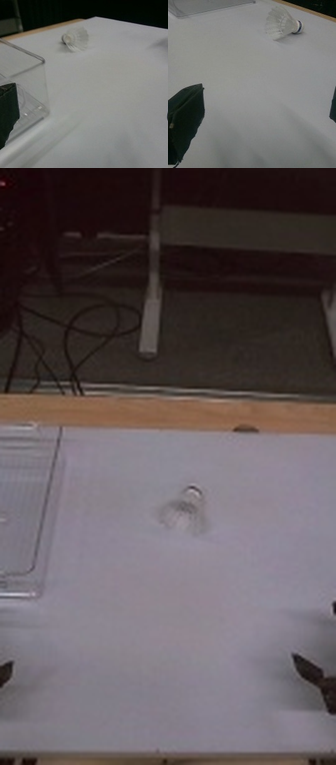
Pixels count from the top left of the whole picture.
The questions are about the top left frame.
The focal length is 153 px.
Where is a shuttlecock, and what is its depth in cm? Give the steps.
Location: (75, 38)
Endpoints: (61, 39), (88, 39)
Size in pixels = 88 - 61 = 27 px
Physical size ~ 6.8 cm
Distance = focal length * physical size / size in pixels = 153 * 6.8 / 27 = 38.5 cm
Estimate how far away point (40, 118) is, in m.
0.197
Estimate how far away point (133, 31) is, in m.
0.510
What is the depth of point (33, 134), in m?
0.177
